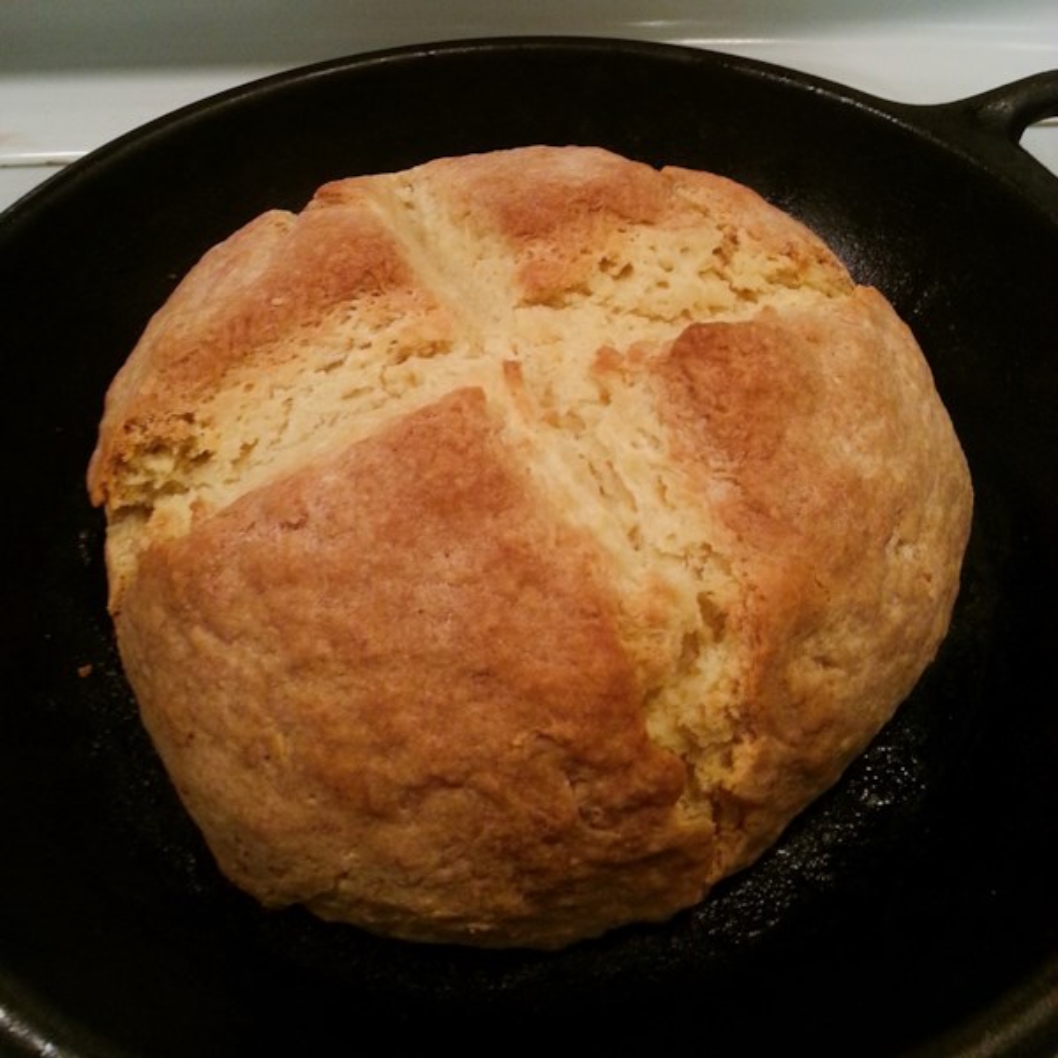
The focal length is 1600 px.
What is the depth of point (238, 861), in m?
0.39
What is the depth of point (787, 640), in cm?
37.7
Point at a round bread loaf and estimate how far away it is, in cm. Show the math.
Position in the image: (521, 542)
Edges: (126, 648), (951, 429)
Apparent size = √((951 − 126)² + (648 − 429)²) = 854 px
Actual size ≈ 20.5 cm
Distance from the camera = focal length × actual size ÷ apparent size = 1600 × 20.5 ÷ 854 = 38.4 cm
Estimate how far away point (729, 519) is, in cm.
37.9
